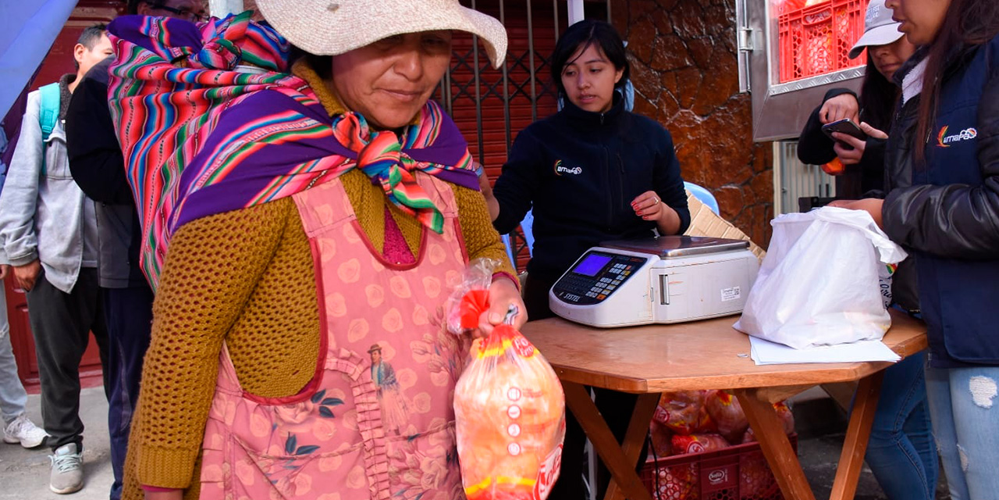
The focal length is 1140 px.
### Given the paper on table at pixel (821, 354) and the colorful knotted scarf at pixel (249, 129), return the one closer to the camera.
the colorful knotted scarf

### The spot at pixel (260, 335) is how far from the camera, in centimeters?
175.2 cm

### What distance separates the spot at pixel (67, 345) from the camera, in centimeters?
349.5 cm

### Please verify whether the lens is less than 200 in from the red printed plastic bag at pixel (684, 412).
yes

